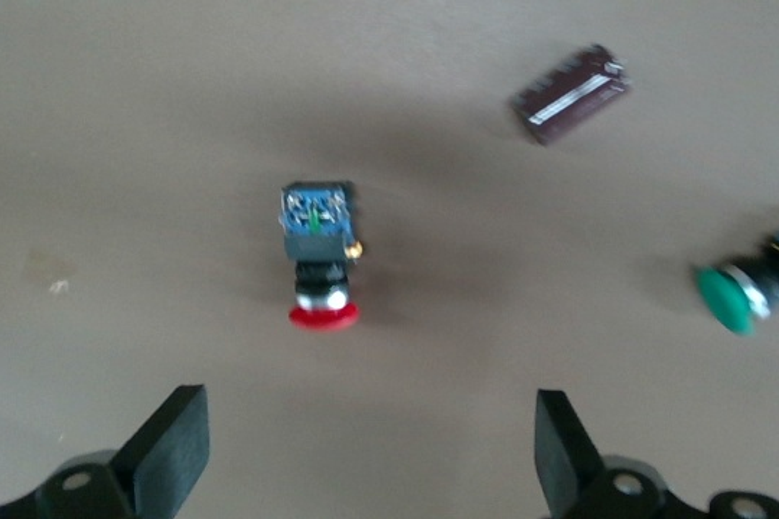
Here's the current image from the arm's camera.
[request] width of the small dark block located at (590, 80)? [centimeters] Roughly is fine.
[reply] 3 cm
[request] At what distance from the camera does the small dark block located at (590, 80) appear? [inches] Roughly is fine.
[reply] 11 in
